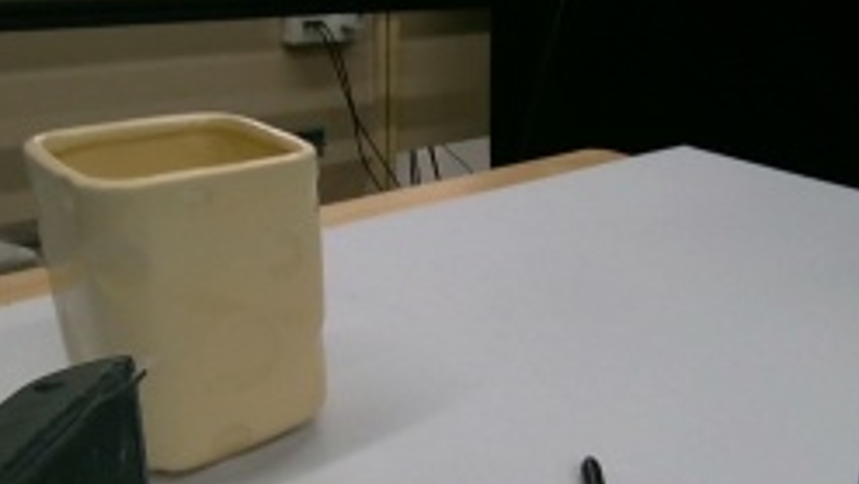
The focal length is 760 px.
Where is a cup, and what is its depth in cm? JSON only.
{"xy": [179, 196], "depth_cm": 22.4}
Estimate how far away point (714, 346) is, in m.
0.369
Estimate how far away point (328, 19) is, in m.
1.553
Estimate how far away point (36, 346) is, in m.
0.355
